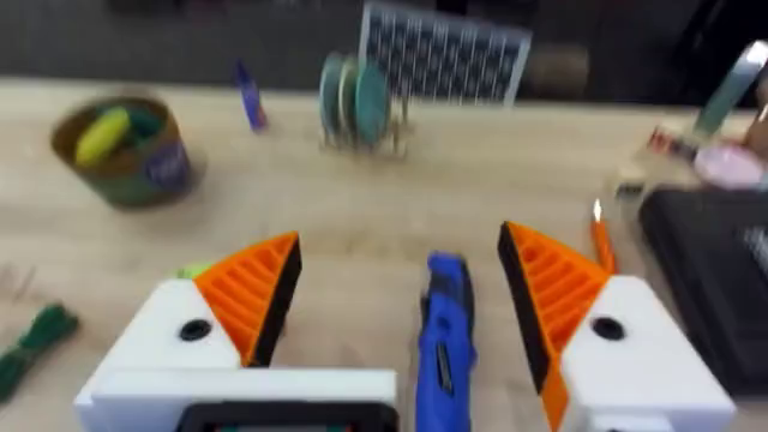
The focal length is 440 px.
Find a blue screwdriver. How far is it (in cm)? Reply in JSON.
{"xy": [447, 324], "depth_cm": 42.6}
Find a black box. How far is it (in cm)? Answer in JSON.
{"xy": [714, 276], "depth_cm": 43.4}
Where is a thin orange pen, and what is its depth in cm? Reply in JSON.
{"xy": [600, 234], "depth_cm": 52.8}
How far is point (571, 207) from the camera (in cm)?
56.9
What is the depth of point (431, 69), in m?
0.925
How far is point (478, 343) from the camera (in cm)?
45.3
